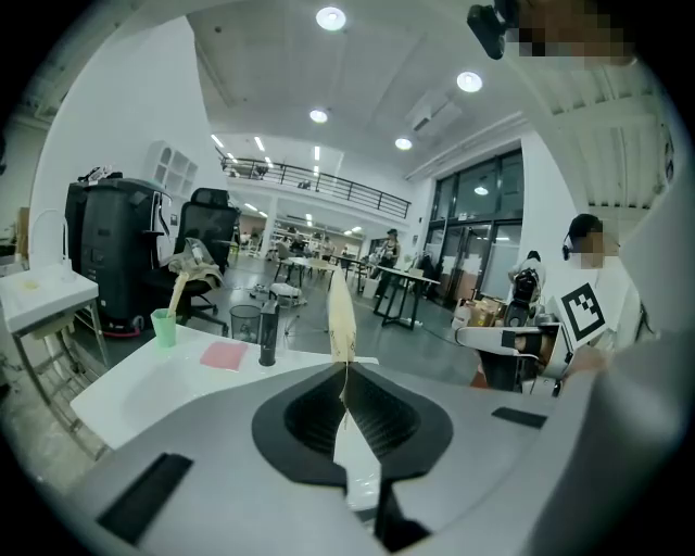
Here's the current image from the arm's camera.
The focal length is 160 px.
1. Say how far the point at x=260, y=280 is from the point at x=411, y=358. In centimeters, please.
293.1 cm
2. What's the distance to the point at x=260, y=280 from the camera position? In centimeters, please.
304.1 cm
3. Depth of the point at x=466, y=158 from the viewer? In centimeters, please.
397.9 cm
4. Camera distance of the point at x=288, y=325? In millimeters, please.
1661 mm
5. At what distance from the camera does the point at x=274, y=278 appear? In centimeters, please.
344.6 cm
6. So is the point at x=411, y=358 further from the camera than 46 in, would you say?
yes
